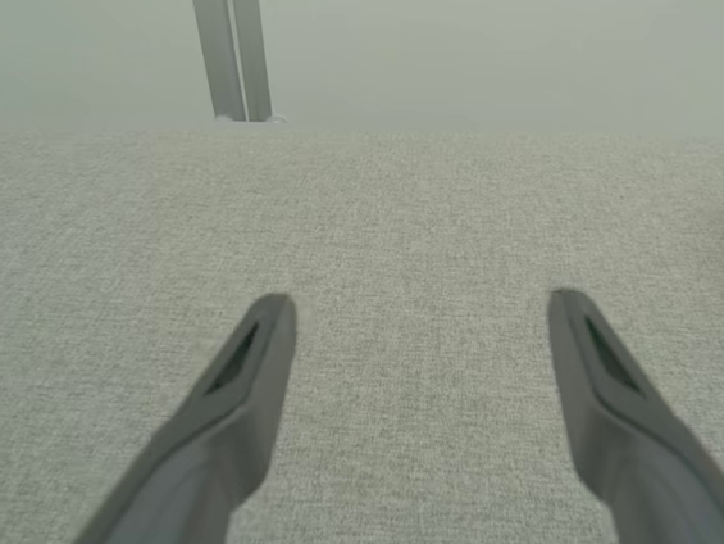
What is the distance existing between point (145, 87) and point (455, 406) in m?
0.714

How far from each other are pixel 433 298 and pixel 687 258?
0.424 feet

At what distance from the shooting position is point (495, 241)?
0.313 m

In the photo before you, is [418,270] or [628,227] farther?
[628,227]

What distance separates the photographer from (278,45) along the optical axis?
2.510 feet

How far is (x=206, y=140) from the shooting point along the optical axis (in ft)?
1.426

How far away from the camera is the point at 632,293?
0.918 feet

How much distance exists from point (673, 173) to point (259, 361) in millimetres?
366

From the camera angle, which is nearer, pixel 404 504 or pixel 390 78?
pixel 404 504

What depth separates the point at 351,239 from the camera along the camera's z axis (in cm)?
31.6

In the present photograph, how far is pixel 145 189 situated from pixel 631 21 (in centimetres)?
59.8

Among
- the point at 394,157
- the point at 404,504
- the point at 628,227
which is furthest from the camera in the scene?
the point at 394,157

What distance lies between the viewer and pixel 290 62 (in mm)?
775

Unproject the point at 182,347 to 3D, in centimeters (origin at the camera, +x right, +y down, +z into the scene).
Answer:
(-7.1, 3.0, 25.8)

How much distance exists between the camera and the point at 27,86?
825 millimetres

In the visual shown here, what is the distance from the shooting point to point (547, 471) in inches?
8.21

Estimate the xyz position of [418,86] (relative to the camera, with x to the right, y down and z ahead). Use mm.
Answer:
(70, -228, 775)

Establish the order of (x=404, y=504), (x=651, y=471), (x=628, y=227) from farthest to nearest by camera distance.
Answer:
(x=628, y=227), (x=404, y=504), (x=651, y=471)

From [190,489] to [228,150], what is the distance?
1.194 feet

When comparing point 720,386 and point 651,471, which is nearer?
point 651,471

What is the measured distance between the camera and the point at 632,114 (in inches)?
30.19

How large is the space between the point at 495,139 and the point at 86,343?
294 mm

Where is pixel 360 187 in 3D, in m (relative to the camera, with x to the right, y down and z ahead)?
(0.000, -0.048, 0.362)
